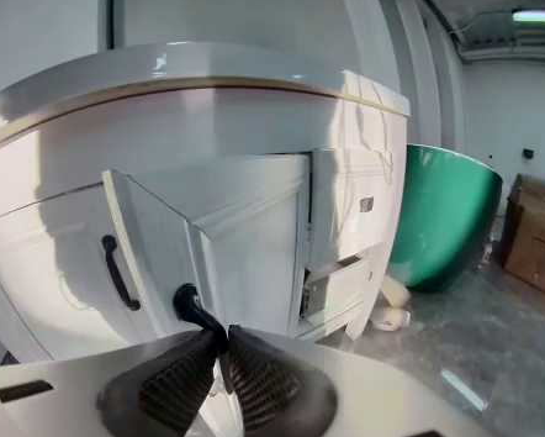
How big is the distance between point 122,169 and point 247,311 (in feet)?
1.00

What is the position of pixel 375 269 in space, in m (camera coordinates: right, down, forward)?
(0.316, 0.147, 0.542)

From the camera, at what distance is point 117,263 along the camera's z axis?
0.594ft

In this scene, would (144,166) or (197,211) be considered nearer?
(144,166)

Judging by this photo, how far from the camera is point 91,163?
14.4 centimetres

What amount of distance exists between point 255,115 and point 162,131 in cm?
12.2

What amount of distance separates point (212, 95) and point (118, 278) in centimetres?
26.2

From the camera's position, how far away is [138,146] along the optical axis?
0.558 feet

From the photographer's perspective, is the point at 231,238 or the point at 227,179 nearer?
the point at 227,179

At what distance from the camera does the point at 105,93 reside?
12.5 centimetres

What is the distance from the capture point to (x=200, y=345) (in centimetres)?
8.0

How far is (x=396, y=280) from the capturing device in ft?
3.04

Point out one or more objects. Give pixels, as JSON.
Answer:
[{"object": "handle", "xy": [186, 304]}]

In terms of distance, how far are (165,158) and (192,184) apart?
0.150ft

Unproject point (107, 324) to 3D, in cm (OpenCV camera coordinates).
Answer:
(-24.2, 16.2, 18.5)

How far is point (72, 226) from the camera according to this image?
0.14 meters

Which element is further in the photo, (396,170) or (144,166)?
(396,170)

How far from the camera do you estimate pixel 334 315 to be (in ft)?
1.71
